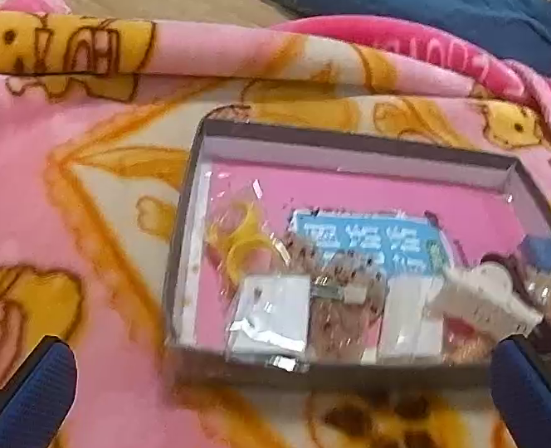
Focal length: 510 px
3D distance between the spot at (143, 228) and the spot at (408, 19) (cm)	47.4
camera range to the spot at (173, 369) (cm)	27.0
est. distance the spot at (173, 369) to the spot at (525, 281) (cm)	25.1
